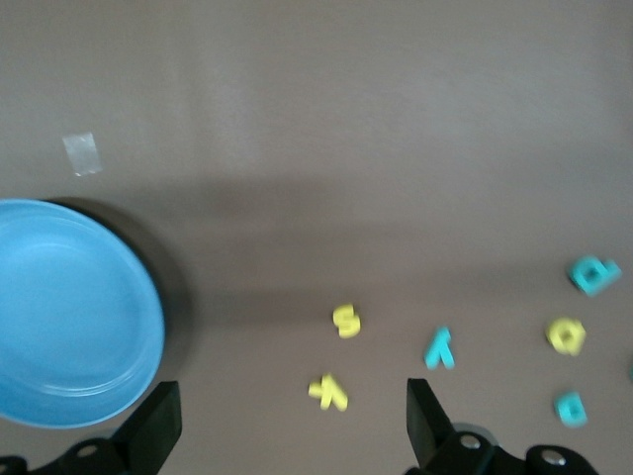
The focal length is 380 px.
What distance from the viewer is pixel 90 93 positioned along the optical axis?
0.288m

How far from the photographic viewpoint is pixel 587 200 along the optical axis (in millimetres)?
298

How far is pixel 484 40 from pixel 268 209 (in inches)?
7.93

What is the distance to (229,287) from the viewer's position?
1.055 ft

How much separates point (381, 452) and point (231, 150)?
301mm

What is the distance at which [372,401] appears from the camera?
34.4 centimetres

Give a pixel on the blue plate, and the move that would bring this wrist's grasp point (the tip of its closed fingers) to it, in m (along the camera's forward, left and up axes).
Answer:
(69,312), offset (0.161, 0.204, 0.002)

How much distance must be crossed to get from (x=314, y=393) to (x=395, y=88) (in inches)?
10.27

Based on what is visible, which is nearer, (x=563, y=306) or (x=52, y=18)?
(x=52, y=18)

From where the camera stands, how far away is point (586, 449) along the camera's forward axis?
1.146 ft

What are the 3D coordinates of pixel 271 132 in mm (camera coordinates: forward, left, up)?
(292, 37, 83)

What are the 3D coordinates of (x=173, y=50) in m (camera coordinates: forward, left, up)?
(0.280, 0.108, 0.140)

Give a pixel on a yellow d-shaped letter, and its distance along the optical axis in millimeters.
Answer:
(566,335), 322 millimeters

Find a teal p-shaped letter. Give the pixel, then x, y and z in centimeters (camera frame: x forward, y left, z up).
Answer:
(593, 274), at (30.8, -22.3, -2.7)

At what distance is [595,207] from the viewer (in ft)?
0.980

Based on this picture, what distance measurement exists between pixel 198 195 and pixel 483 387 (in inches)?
11.60

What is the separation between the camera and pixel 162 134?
0.964ft

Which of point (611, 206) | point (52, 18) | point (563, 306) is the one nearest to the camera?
point (52, 18)

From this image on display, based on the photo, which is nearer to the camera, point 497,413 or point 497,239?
point 497,239

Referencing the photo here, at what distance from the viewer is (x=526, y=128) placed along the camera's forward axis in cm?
28.6
